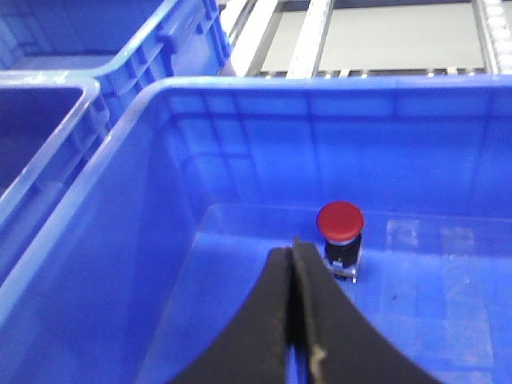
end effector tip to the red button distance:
242 mm
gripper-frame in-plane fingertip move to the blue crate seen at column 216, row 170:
70 mm to the left / 94 mm down
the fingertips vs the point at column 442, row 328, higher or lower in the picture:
higher
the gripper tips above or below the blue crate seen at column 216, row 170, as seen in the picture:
below
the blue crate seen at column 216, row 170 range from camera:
440 mm
